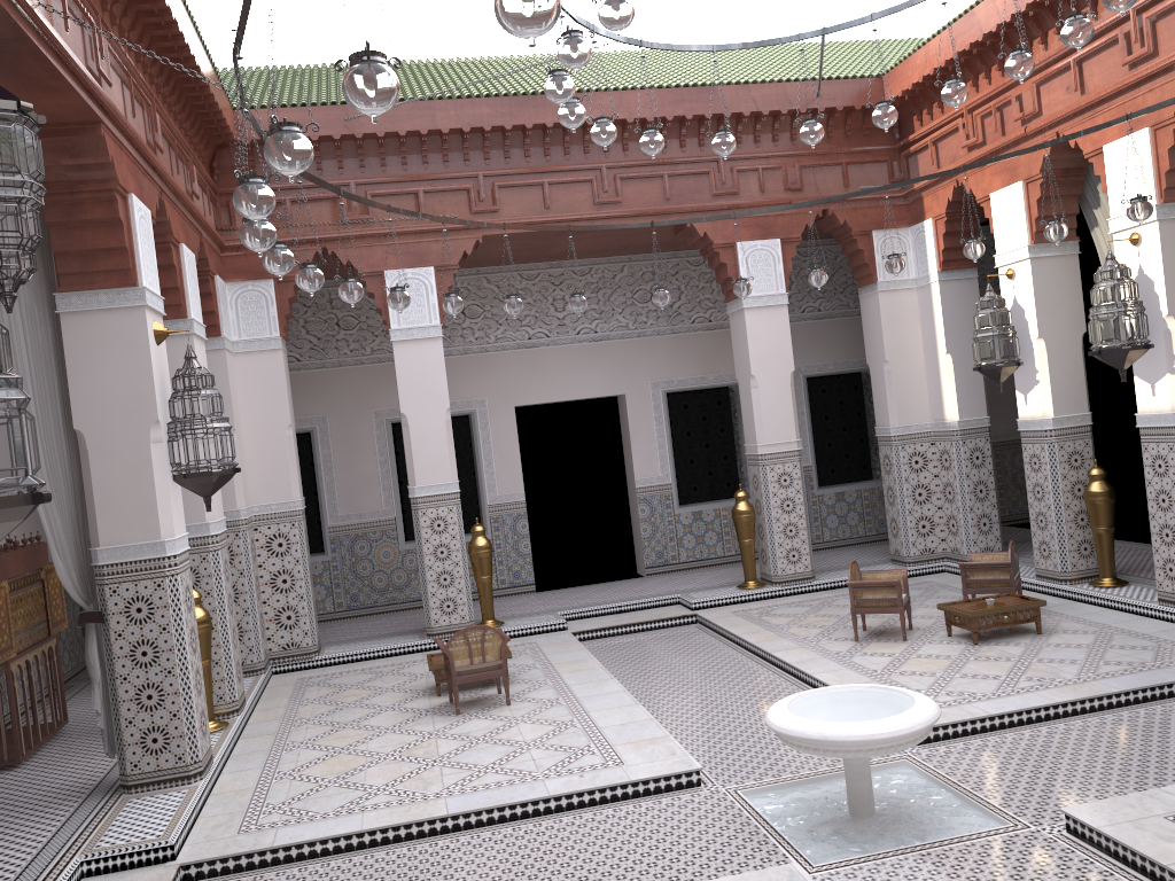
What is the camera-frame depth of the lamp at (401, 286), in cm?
344.0
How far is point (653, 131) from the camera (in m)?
3.135
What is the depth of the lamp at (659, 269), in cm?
425.0
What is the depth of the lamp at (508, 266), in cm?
394.7
